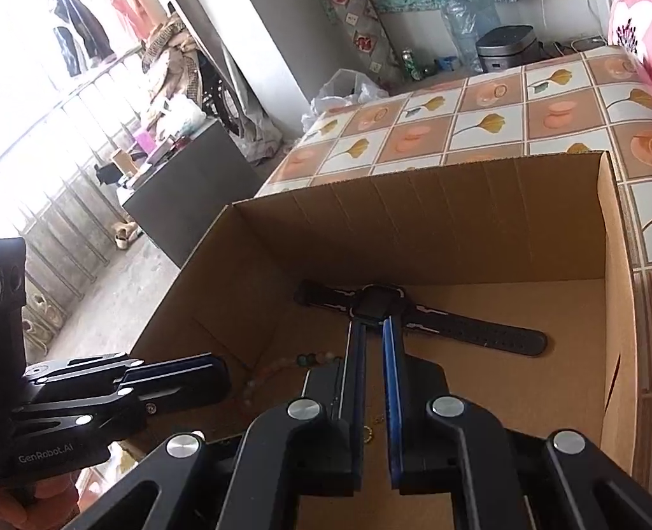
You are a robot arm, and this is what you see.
The range from the camera to the point at (x=106, y=232) is 231.9 centimeters.
The segment joining the point at (x=368, y=16) and the point at (x=449, y=169) has a length of 189.7 centimeters.
The distance between the lens and the point at (x=474, y=264) is 27.1 centimeters.
Of the two, the point at (x=194, y=239) and the point at (x=356, y=148), the farther is the point at (x=194, y=239).
From where the picture was taken, the point at (x=449, y=169) is about 22.1 centimeters away.
From where the picture was taken, the point at (x=368, y=16) is about 168.9 centimeters away.
Along the camera's viewing axis, the point at (x=503, y=410) is 21.9 centimeters out.
The Euclidean distance from the point at (x=356, y=148) to the point at (x=194, y=239) measures 128.7 centimeters.
